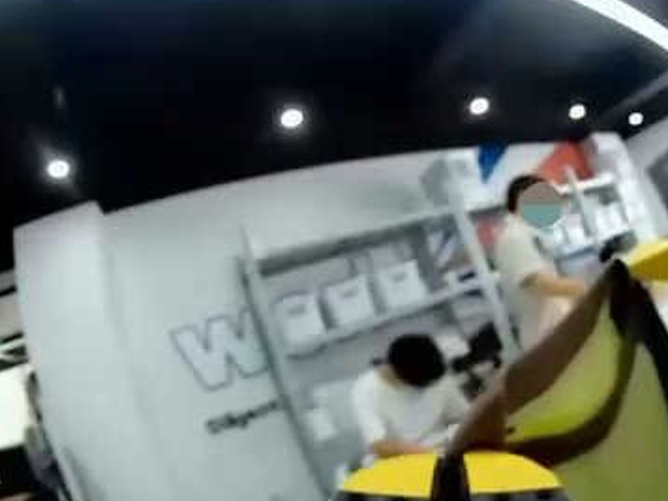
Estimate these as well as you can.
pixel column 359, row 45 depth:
247.4 centimeters
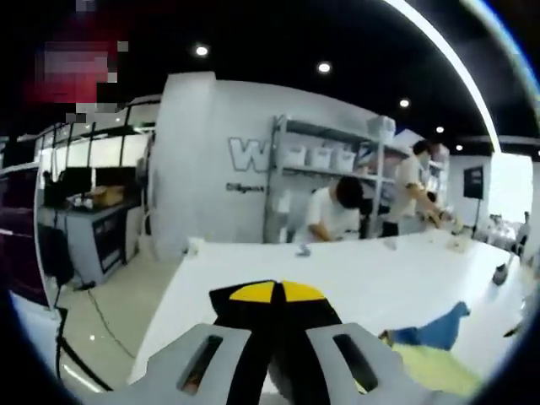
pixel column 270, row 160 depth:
255.1 centimeters
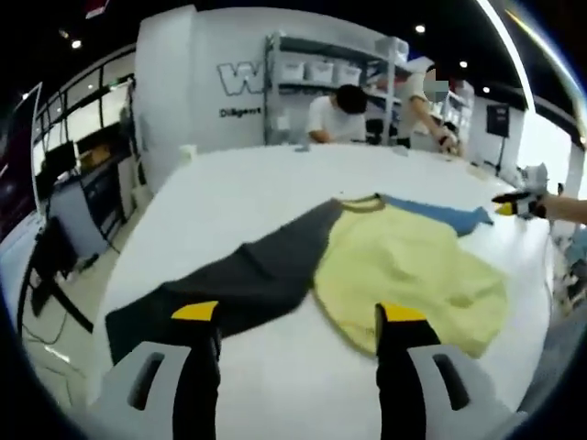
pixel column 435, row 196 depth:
49.8 centimeters
